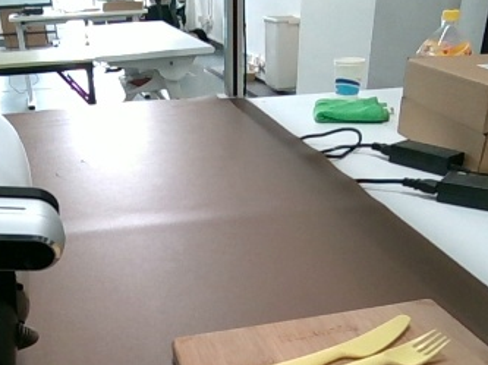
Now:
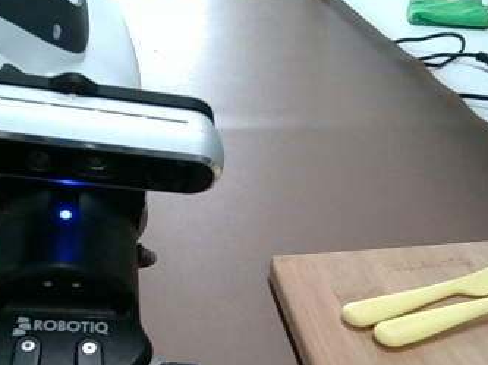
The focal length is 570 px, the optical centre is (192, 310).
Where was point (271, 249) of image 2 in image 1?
[177, 333]
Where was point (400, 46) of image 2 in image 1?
[305, 141]
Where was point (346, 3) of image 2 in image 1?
[259, 108]
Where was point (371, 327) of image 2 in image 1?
out of view
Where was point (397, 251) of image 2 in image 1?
[290, 323]
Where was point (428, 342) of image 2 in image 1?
out of view
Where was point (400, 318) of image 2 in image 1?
out of view
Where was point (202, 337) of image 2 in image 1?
out of view
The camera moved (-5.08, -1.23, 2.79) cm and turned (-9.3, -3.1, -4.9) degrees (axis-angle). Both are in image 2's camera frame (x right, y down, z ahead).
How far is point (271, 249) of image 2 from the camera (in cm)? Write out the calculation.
Match in image 1: (177, 333)
Lens distortion: small
Without the rotation = (177, 333) rotated by (9.3, 3.1, 4.9) degrees = (210, 240)
Disparity in x = 210 - 271 = -61 px
Pixels from centre = 210 - 192 = 18 px
Depth = (focal length * move right - pixels from centre * move ahead) / disparity = (570 * (-5.08) - 18 * 2.79) / (-61) = (-2895.6 - 50.22) / (-61) = -2945.82 / (-61) = 48.3 cm
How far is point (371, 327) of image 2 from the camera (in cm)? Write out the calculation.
Match in image 1: out of view, so can't triangulate
Depth by eye ≈ 37.9 cm
